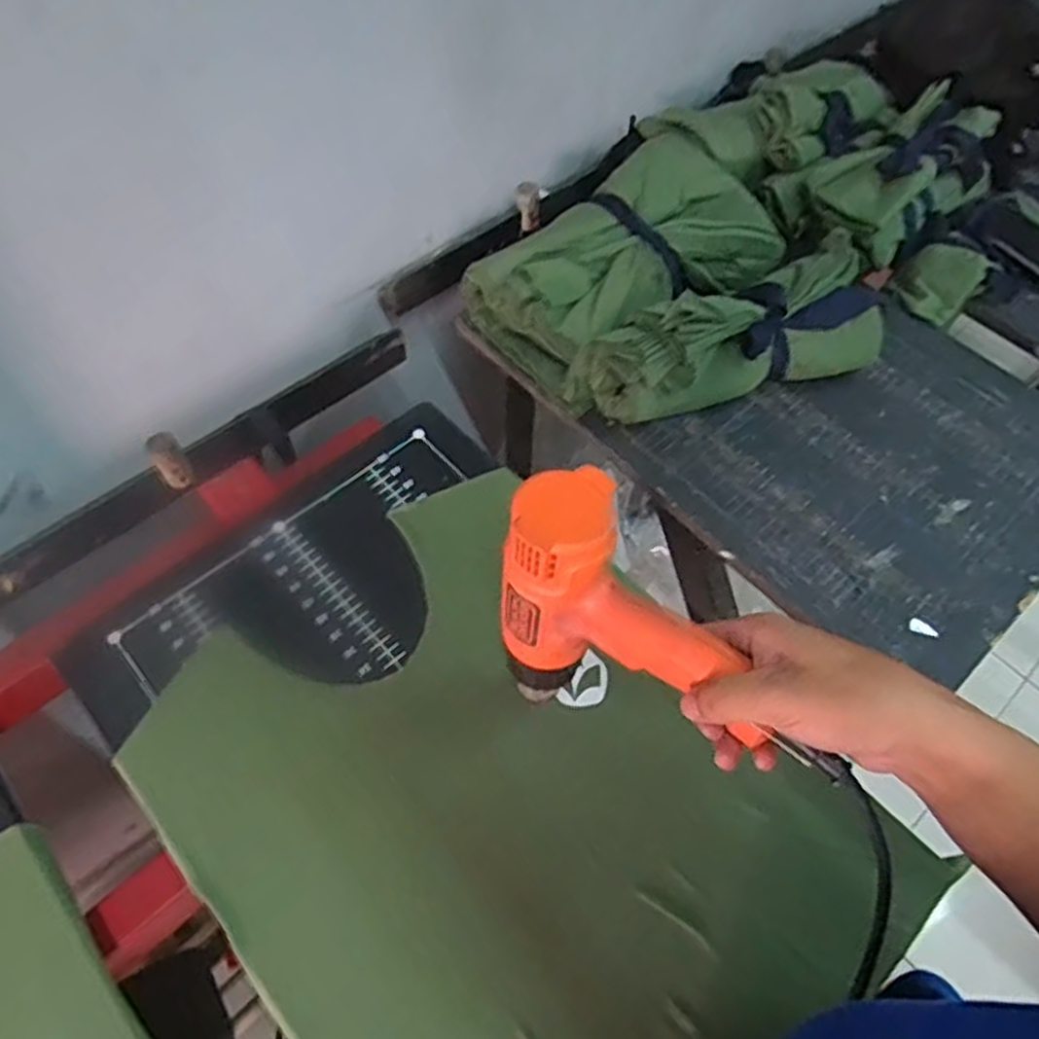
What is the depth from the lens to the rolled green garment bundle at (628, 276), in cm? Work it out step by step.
Edge pixels: (508, 357), (736, 177)
True size across the line of sight ≈ 31.2 cm
Size in the image = √((736 - 508)² + (357 - 177)²) = 290 px
Focal length ≈ 760 px
Depth = focal length · true size / size in the image = 760 · 31.2 / 290 = 81.8 cm
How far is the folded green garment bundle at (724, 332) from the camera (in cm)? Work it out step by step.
Edge pixels: (564, 397), (858, 275)
True size across the line of sight ≈ 31.3 cm
Size in the image = √((858 - 564)² + (397 - 275)²) = 318 px
Depth = focal length · true size / size in the image = 760 · 31.3 / 318 = 74.8 cm
